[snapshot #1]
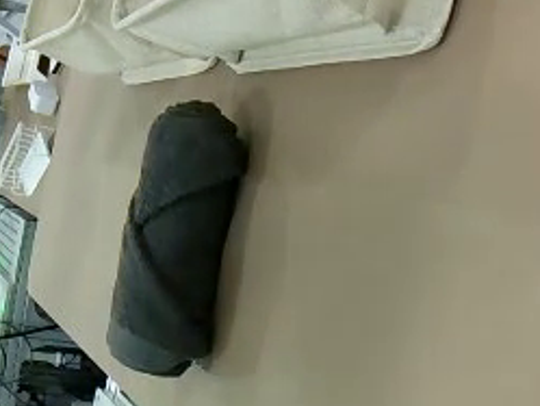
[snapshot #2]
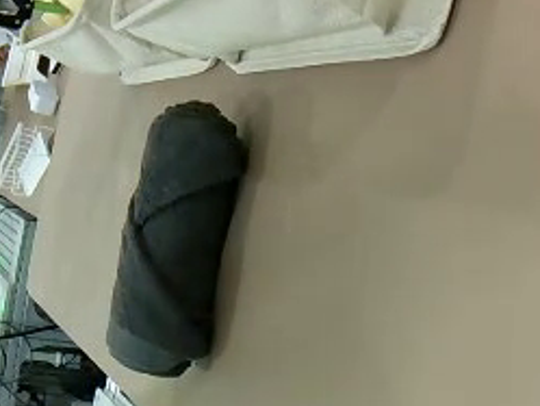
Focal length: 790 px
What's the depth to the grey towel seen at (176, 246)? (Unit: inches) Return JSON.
{"value_in": 22.8}
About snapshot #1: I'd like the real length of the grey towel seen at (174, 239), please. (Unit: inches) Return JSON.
{"value_in": 8.3}
